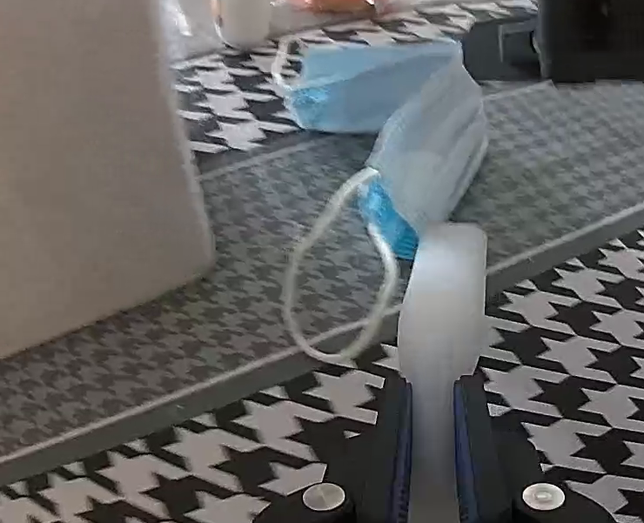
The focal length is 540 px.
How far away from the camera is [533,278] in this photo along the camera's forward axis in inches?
7.38

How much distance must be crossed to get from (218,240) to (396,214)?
7.6cm

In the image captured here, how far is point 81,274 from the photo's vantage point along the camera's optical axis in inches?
6.75

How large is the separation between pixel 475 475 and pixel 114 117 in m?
0.127

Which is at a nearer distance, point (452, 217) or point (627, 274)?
point (627, 274)

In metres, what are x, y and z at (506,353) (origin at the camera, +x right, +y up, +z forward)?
(0.060, -0.031, 0.168)

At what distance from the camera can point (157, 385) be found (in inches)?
6.78

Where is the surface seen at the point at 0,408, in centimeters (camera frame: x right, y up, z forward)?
(-12.2, -5.3, 16.9)

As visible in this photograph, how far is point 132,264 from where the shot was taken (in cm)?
17.9

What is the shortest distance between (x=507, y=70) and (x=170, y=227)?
116 millimetres

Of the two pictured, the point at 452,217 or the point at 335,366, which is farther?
the point at 452,217

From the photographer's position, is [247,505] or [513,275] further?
[513,275]

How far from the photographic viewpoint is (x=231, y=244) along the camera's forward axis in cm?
21.2

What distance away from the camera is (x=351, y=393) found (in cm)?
16.4

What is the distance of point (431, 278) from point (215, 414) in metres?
0.080

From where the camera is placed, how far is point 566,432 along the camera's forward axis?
0.147 metres

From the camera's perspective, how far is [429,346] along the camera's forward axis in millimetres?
127

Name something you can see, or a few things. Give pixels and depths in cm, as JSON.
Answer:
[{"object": "houndstooth desk", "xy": [601, 346], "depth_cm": 16.5}]
